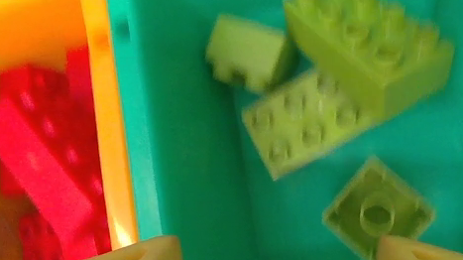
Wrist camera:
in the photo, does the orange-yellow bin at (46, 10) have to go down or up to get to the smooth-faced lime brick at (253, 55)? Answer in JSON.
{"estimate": "down"}
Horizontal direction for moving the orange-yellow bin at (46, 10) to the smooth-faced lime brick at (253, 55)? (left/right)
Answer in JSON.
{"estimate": "right"}
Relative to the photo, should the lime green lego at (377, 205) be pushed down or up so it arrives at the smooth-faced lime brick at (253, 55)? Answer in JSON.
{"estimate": "up"}
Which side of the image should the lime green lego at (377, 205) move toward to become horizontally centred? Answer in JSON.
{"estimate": "left"}
